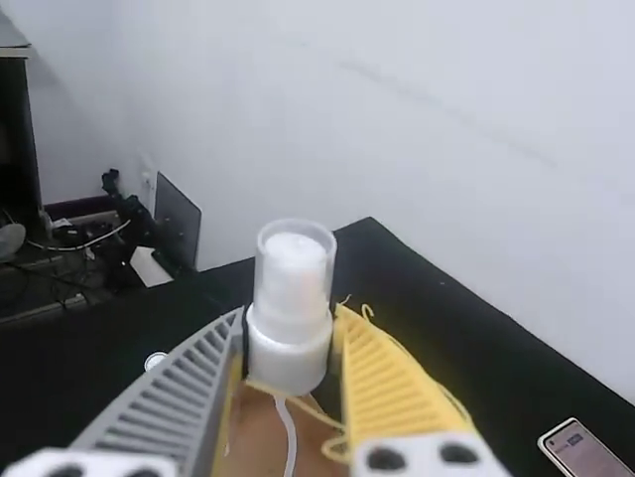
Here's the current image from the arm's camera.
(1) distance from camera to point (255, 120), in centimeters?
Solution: 94.8 cm
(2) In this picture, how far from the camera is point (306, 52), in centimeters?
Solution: 78.2 cm
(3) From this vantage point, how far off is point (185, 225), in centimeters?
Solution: 134.2 cm
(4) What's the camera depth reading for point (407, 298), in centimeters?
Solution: 65.5 cm
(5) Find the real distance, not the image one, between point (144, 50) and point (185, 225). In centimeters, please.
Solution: 48.6 cm
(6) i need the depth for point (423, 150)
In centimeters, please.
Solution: 67.1 cm
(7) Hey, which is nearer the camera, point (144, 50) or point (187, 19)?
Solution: point (187, 19)
